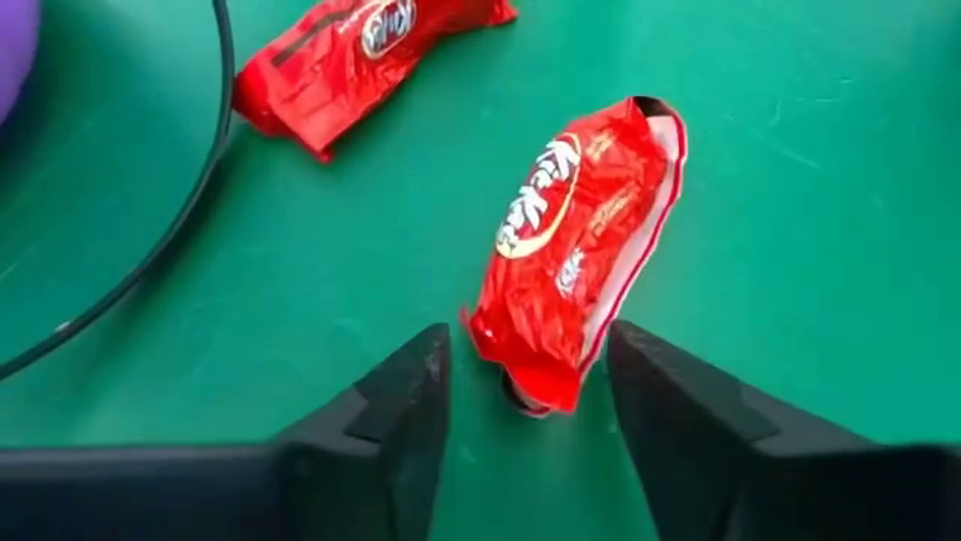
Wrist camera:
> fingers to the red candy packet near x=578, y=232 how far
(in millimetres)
~29 millimetres.
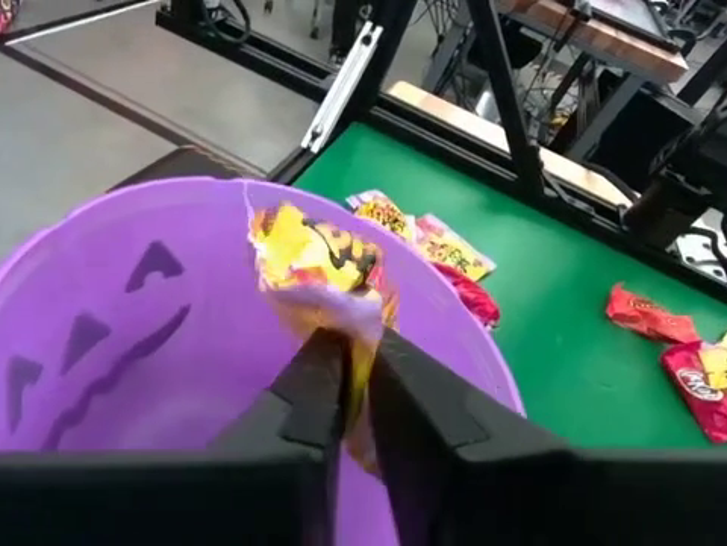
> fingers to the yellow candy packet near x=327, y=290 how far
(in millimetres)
~20 millimetres.
